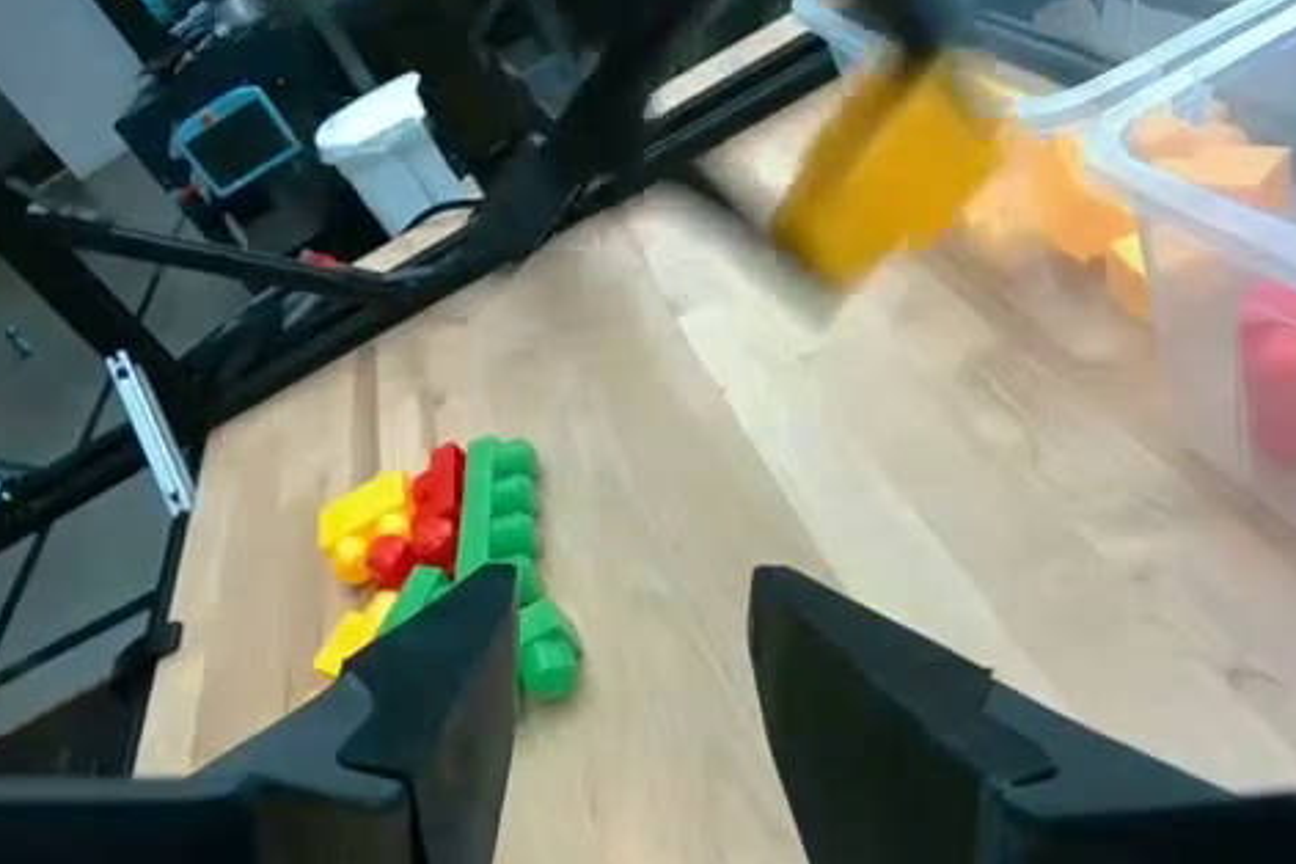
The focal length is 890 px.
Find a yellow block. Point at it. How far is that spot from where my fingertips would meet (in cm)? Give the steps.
Where the fingertips would meet: at (645, 593), depth ~ 10.9 cm
Yellow block: at (901, 158), depth ~ 24.1 cm
Forward = object depth - fingertip depth = 24.1 - 10.9 = 13.2 cm
Right of the fingertips ~ 8.3 cm
Down from the fingertips ~ -9.6 cm
Distance = sqrt(forward**2 + right**2 + down**2) = sqrt(13.2**2 + 8.3**2 + (-9.6)**2) = 18.3 cm
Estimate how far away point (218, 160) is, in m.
2.661
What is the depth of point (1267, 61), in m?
0.306
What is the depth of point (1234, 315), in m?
0.293
